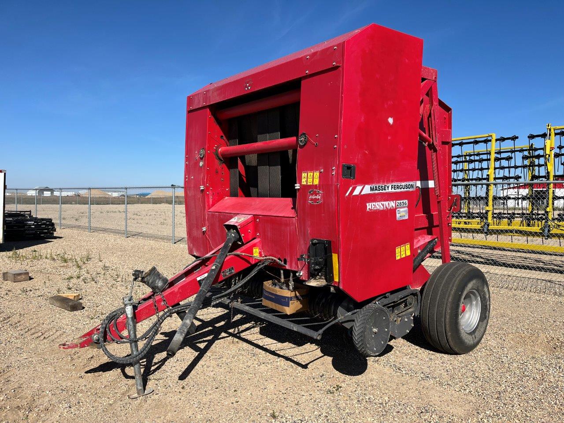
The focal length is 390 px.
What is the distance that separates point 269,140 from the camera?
13.3 feet

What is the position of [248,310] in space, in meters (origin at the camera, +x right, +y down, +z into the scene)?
(-0.32, 0.97, 3.76)

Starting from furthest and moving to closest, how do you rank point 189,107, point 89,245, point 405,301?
point 89,245, point 189,107, point 405,301

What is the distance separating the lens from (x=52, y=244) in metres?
12.2

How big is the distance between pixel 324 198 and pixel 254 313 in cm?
135

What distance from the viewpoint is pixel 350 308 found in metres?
3.39

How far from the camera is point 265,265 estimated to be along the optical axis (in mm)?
3676

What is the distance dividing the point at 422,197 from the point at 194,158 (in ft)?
8.64

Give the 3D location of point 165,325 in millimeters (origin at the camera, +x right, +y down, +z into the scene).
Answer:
(-1500, 1466, 4961)

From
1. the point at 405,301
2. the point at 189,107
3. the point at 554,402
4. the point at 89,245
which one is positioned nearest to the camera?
the point at 554,402

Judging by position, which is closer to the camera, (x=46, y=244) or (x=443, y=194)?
(x=443, y=194)

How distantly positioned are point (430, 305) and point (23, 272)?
22.9 ft

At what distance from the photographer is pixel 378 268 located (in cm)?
341

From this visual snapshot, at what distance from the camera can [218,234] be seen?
427cm

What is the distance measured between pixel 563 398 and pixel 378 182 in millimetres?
2338

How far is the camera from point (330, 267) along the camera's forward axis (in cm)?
314

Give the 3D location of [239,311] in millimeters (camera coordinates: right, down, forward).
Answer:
(-576, 1372, 5277)

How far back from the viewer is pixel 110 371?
363cm

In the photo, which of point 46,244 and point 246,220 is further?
point 46,244

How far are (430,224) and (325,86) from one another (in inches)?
85.4

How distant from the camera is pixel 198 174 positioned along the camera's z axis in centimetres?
445

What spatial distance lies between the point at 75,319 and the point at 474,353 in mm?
4921
